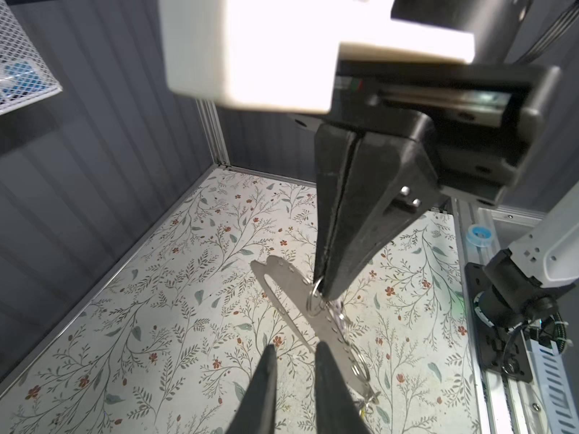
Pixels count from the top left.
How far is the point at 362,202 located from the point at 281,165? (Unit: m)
0.721 metres
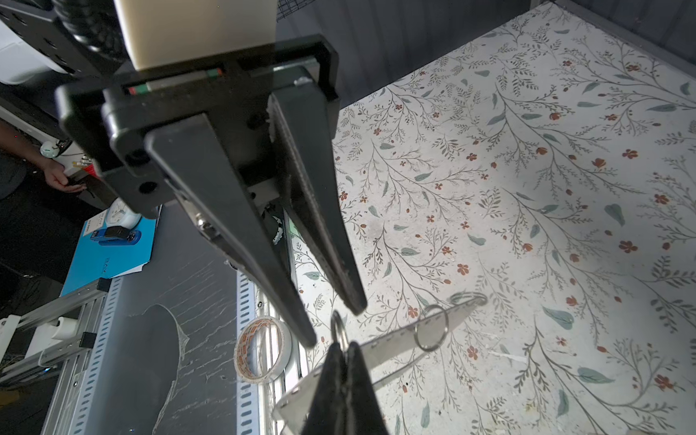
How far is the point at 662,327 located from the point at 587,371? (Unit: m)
0.094 metres
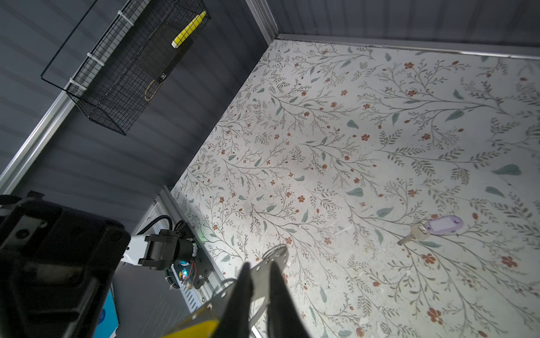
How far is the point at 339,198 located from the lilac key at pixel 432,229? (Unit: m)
0.157 metres
